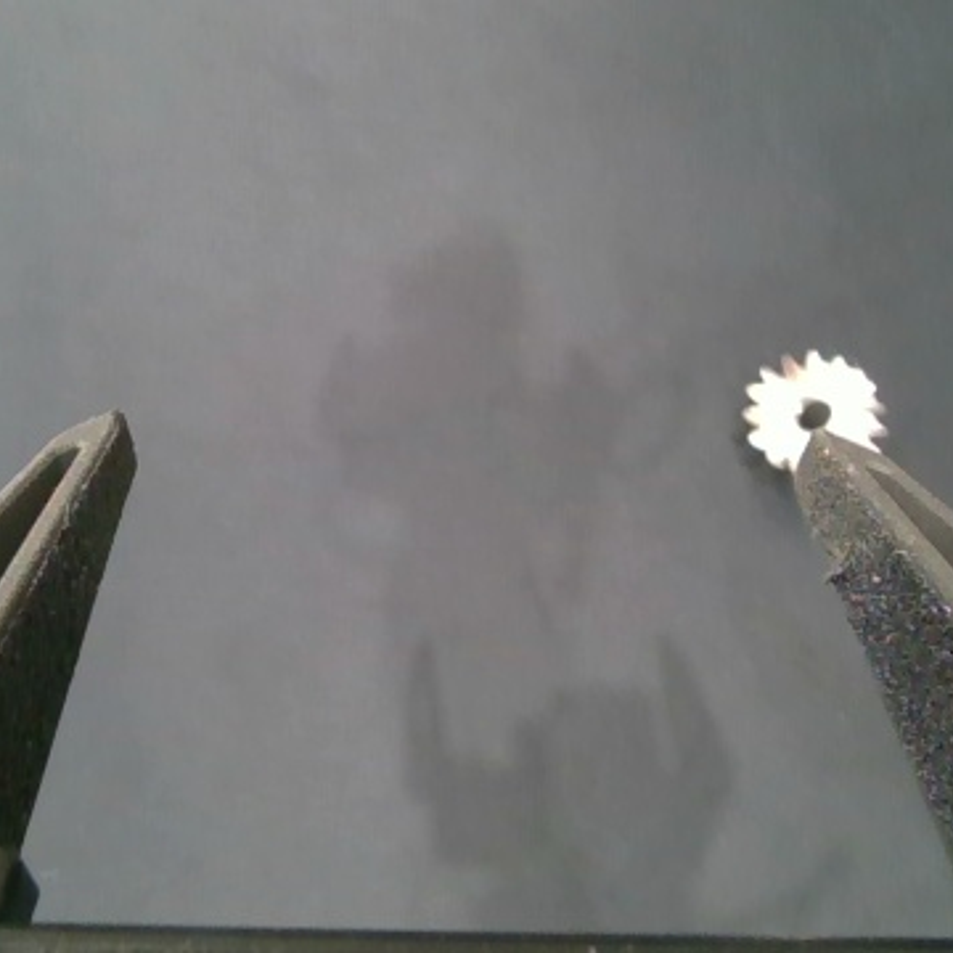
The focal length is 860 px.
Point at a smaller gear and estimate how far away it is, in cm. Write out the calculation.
Pixel: (808, 398)
Edge pixels: (746, 423), (875, 391)
Size in the image = sqrt((875 - 746)^2 + (423 - 391)^2) = 133 px
True size ≈ 5.2 cm
Depth = focal length * true size / size in the image = 860 * 5.2 / 133 = 33.6 cm
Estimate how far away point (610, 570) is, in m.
0.375
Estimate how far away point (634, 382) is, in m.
0.389
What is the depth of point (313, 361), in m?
0.424
